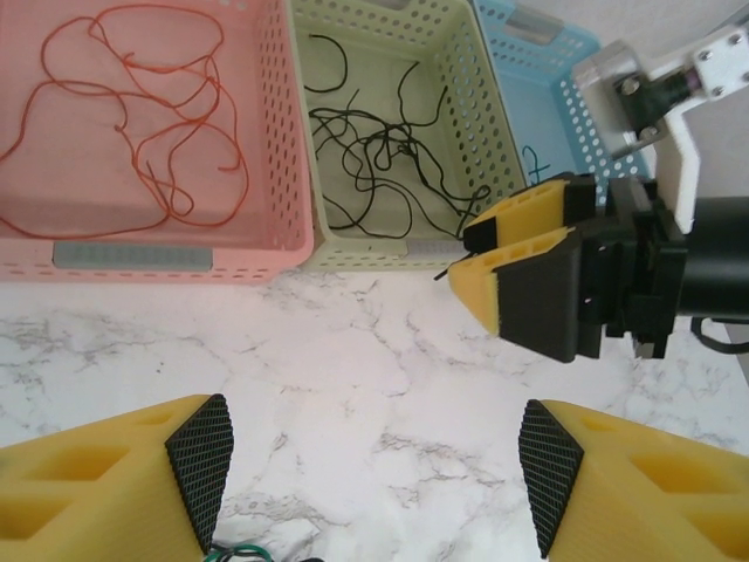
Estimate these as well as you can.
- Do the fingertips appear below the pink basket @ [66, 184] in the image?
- Yes.
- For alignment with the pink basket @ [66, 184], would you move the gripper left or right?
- The pink basket @ [66, 184]? left.
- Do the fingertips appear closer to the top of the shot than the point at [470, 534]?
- Yes.
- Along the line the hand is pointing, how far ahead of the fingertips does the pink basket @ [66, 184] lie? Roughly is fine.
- Something like 24 centimeters.
